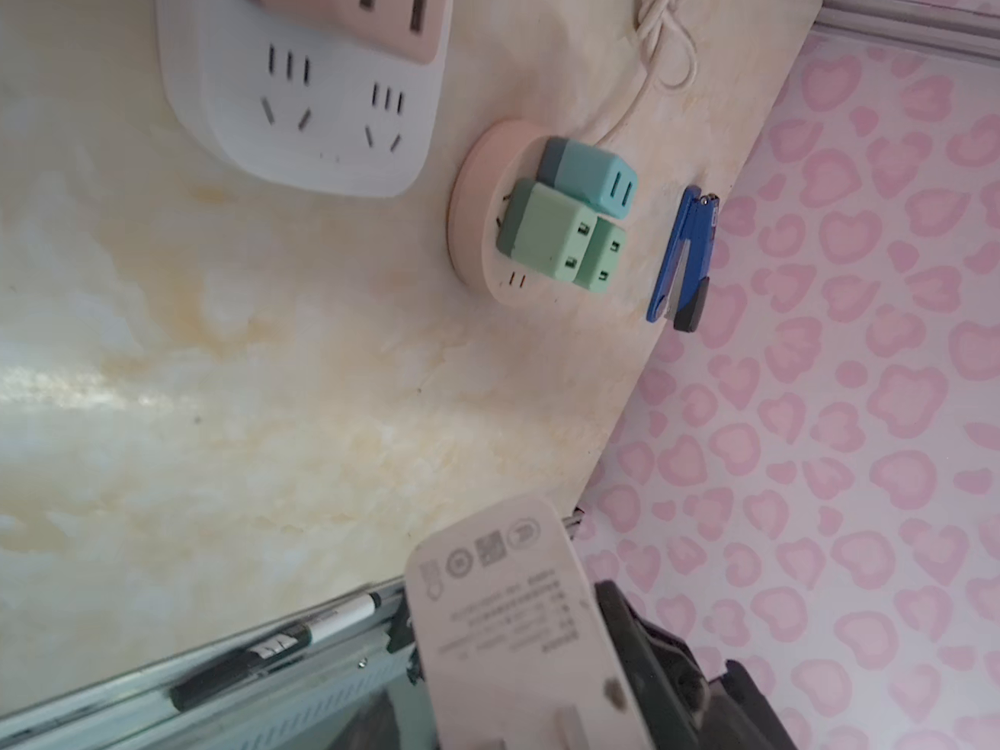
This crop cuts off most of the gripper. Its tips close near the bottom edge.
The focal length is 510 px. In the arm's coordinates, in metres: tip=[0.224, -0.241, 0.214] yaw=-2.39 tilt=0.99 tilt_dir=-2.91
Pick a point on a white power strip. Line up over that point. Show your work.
White power strip: pixel (312, 110)
Where the gripper would land: (41, 285)
Offset right in the picture ≈ 0.095 m
Offset up in the picture ≈ 0.029 m
Picture right, in the arm's axes = (cos(yaw), sin(yaw)) = (cos(-2.39), sin(-2.39)) = (-0.731, -0.683)
Picture up, in the arm's axes = (-sin(yaw), cos(yaw)) = (0.683, -0.731)
Move = offset right * picture right + offset up * picture up = 0.095 * (-0.731, -0.683) + 0.029 * (0.683, -0.731) = (-0.050, -0.086) m
New position = tip + move = (0.224, -0.241) + (-0.050, -0.086) = (0.174, -0.327) m
Length of the move = sqrt((-0.050)^2 + (-0.086)^2) = 0.099 m
Already lined up (within 0.02 m)? 0.099 >= 0.02, so no
